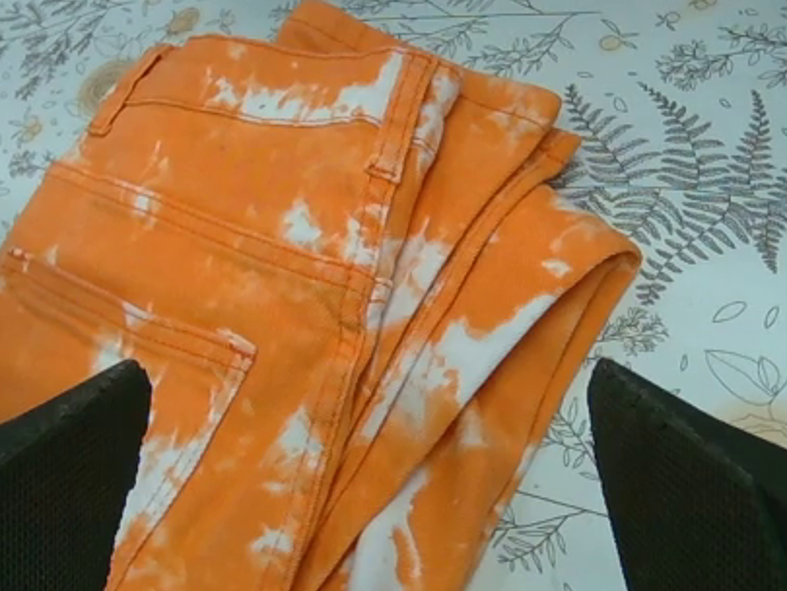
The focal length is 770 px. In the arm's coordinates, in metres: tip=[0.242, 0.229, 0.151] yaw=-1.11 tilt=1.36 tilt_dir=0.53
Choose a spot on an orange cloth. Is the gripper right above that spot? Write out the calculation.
Orange cloth: at (313, 224)
Spot straight below the gripper: (489, 499)
Gap right in the picture ~ -0.054 m
Gap up in the picture ~ 0.100 m
Picture right, in the arm's axes = (cos(yaw), sin(yaw)) = (cos(-1.11), sin(-1.11)) = (0.445, -0.896)
Picture up, in the arm's axes = (-sin(yaw), cos(yaw)) = (0.896, 0.445)
Move = gap right * picture right + gap up * picture up = -0.054 * (0.445, -0.896) + 0.100 * (0.896, 0.445) = (0.066, 0.093) m
Goal = tip + move = (0.242, 0.229) + (0.066, 0.093) = (0.308, 0.322) m
Distance to move = sqrt(0.066**2 + 0.093**2) = 0.114 m
Lined up (within 0.02 m)? 0.114 >= 0.02, so no
